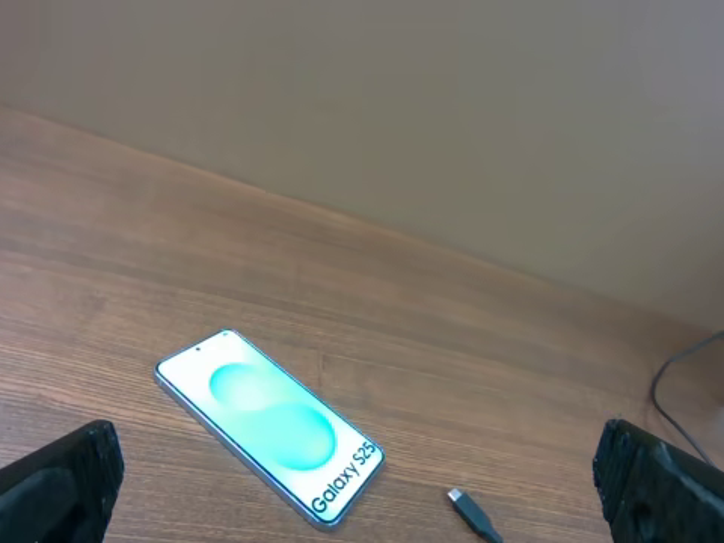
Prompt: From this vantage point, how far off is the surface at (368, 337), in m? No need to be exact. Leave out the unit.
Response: 0.43

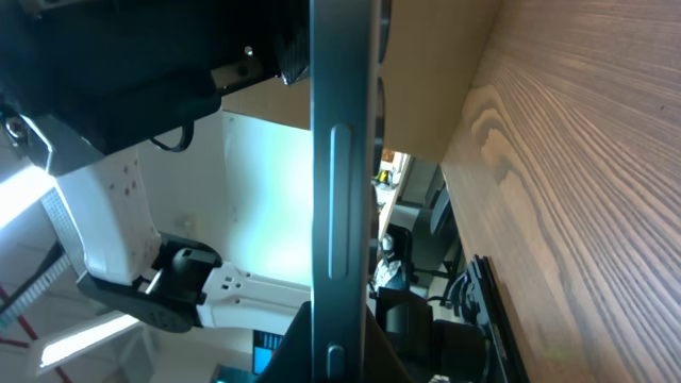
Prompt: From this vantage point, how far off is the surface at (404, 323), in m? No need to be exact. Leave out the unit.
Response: 0.37

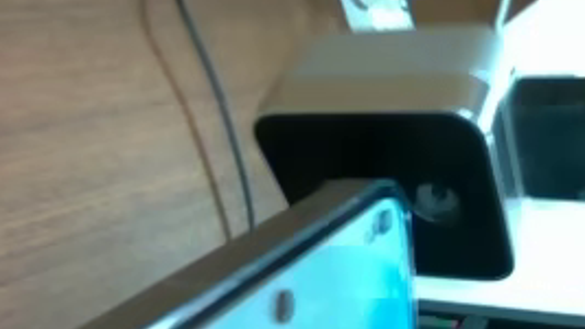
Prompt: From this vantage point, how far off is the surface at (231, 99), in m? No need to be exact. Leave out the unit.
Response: 0.47

